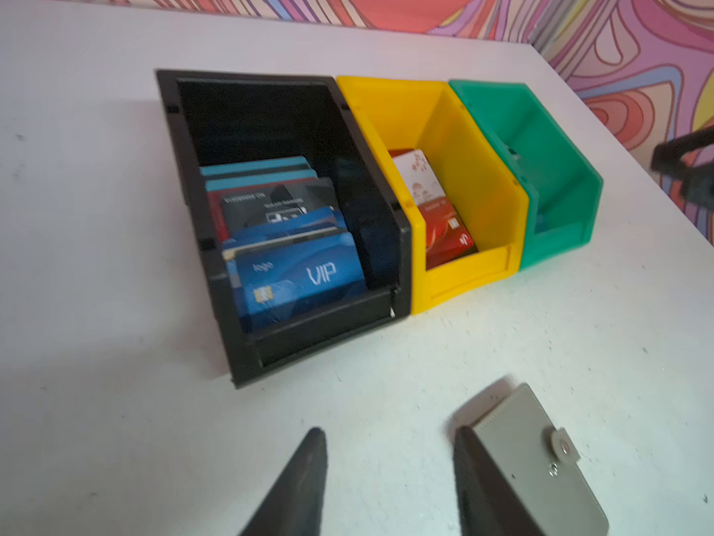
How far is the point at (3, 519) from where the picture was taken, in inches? approx. 6.7 in
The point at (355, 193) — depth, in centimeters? approx. 24.9 cm
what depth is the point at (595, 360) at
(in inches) approx. 11.7 in
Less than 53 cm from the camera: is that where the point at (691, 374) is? yes
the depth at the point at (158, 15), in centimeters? approx. 36.7 cm
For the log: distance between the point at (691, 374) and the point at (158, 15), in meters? approx. 0.680 m
